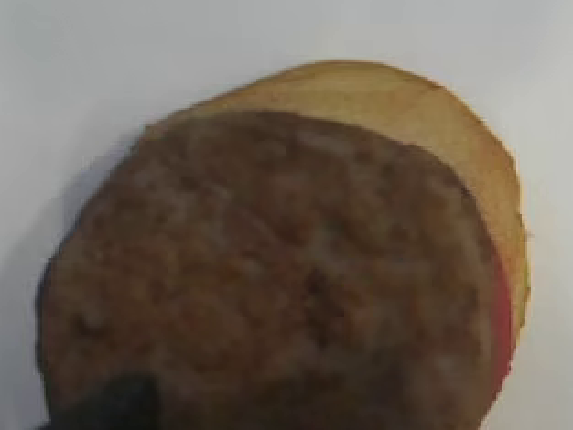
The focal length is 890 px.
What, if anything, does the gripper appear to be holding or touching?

Possibly the brown meat patty

Where along the depth axis is the meat patty at x=275, y=324, counting from the camera? A rough figure will do.

Around 7 inches.

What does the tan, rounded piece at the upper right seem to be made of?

It seems to be made of bread.

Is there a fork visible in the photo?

No, there is no fork visible in the photo.

How far is it from the surface at x=152, y=218 over to the surface at x=107, y=30? A rough figure will do.

It's about 2 inches.

What distance separates the surface at x=363, y=165 from the camera? A rough figure will do.

7 inches or so.

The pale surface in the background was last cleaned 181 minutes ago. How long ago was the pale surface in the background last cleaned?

The pale surface was last cleaned 181 minutes ago.

